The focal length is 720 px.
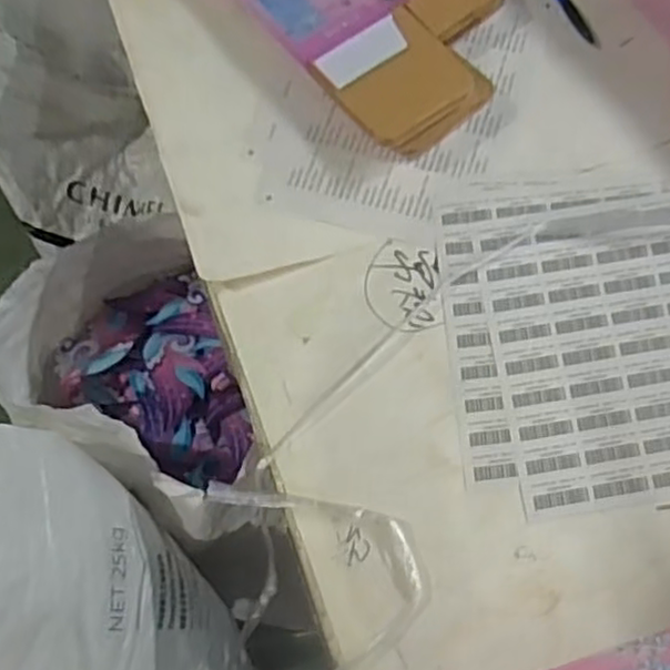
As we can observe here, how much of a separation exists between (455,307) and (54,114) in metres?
0.666

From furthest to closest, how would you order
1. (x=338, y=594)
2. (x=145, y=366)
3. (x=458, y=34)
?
(x=145, y=366) > (x=458, y=34) > (x=338, y=594)

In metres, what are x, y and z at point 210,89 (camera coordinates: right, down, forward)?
(-0.104, -0.220, 0.787)

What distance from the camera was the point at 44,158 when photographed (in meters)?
1.084

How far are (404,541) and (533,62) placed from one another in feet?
1.593

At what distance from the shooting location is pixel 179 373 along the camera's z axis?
91.7cm

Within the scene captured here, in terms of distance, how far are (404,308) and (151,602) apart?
0.377m

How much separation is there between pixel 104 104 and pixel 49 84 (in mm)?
67

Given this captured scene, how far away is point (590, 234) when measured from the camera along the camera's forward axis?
0.647 meters

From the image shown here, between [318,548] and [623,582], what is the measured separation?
0.241 meters

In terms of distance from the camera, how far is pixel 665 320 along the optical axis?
23.51 inches

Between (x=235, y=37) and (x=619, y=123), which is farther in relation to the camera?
(x=235, y=37)

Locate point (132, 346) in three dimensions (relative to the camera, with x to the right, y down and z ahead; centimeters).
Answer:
(-23.2, 2.5, 96.5)

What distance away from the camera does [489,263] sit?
65.2cm

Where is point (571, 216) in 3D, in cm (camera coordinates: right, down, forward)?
(21.5, -10.4, 65.3)

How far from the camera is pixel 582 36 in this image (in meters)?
0.751

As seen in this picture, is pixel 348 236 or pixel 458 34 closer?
pixel 348 236

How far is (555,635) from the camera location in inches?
19.38

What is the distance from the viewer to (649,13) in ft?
2.406

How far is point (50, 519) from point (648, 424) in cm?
51.4

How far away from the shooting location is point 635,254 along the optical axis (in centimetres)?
63.2

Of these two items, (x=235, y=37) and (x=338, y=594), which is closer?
(x=338, y=594)

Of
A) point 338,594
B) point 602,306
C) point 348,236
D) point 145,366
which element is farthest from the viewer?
point 145,366
